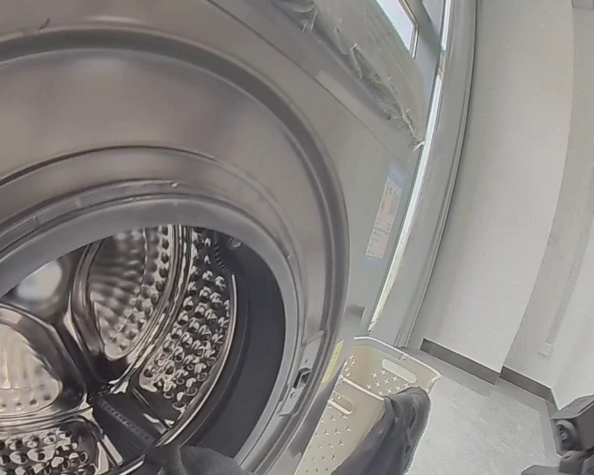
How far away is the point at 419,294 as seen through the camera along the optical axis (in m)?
2.201

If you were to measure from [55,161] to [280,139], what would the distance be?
143mm

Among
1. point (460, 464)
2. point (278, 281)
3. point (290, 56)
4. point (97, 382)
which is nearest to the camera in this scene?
point (290, 56)

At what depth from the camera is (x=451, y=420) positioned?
1444mm

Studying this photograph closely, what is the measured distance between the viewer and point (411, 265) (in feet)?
6.956

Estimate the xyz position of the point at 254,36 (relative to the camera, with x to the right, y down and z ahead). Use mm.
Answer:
(-17, -109, 174)

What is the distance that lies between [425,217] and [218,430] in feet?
6.609

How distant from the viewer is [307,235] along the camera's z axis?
0.940 feet

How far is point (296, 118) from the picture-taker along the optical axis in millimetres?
223

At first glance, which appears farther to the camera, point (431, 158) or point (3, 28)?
point (431, 158)

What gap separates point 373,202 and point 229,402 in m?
0.251

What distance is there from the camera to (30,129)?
0.105m

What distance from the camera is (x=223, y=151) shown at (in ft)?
0.631

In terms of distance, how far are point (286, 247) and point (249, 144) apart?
0.085 m

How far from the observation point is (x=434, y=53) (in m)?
2.082

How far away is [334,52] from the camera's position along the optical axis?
232 millimetres

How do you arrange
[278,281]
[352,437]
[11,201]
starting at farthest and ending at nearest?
[352,437], [278,281], [11,201]

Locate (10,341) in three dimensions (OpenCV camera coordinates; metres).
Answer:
(-0.370, 0.133, 0.333)

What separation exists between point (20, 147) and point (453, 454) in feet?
4.976

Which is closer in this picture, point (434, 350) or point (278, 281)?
point (278, 281)

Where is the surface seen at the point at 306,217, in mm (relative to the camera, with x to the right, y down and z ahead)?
(8, -15, 277)

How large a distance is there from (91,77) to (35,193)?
0.055 metres

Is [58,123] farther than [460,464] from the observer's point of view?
No
